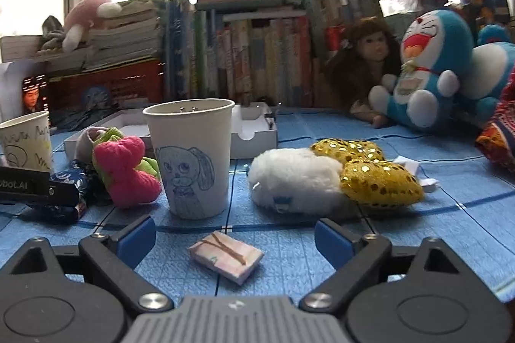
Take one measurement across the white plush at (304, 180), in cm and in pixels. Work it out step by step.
Physical span ≈ 7.7 cm
Opposite edges: (247, 176), (340, 184)
Apparent span = √((340 − 247)² + (184 − 176)²) = 93 px
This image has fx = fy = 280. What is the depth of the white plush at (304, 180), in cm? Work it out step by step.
Distance from the camera = focal length × physical span ÷ apparent span = 280 × 7.7 ÷ 93 = 23.2 cm
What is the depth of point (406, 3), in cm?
52.3
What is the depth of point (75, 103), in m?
0.69
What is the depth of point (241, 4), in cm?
63.5
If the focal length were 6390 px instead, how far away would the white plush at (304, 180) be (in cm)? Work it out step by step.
Distance from the camera = focal length × physical span ÷ apparent span = 6390 × 7.7 ÷ 93 = 529.1 cm
